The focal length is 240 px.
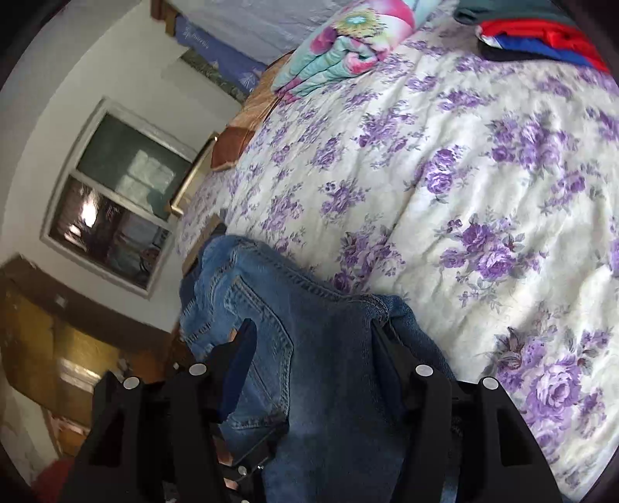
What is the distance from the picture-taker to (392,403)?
76 mm

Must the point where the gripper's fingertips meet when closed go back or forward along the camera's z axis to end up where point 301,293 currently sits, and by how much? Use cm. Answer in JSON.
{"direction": "forward", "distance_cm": 4.5}

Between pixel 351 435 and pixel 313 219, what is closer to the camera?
pixel 351 435

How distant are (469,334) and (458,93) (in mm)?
225

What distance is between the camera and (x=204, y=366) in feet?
0.240

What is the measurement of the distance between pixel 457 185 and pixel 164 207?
1.878 m

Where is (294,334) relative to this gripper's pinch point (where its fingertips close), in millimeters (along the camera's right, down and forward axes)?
(-13, 14, 37)

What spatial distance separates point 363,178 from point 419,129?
0.074 meters

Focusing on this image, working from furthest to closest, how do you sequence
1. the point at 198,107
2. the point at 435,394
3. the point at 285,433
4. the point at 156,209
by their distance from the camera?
the point at 156,209 > the point at 198,107 > the point at 285,433 > the point at 435,394

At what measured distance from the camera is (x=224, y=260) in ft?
0.786

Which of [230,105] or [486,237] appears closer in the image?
[486,237]

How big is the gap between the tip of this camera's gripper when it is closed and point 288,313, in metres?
0.052

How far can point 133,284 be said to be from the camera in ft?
4.967

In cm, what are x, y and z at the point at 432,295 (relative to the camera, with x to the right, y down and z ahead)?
(6.9, 1.8, 12.4)

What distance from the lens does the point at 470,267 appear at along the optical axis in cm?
11.2

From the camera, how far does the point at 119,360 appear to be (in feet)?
3.752

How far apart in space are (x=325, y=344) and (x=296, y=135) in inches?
14.53

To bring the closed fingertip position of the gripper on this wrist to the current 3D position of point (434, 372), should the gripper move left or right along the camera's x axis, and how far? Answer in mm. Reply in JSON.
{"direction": "right", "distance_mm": 45}

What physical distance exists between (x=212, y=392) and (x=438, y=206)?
0.163m

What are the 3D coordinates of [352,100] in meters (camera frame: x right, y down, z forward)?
(0.058, -0.231, 0.277)

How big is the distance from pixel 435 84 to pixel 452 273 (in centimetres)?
22.6

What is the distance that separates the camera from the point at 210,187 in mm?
794

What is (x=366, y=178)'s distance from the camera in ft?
0.677

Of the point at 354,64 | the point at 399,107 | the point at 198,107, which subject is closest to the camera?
the point at 399,107

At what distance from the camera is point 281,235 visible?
0.254 m

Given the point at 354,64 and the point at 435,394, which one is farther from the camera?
the point at 354,64

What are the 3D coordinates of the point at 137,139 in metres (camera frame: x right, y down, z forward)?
(-1.267, -0.908, 1.209)
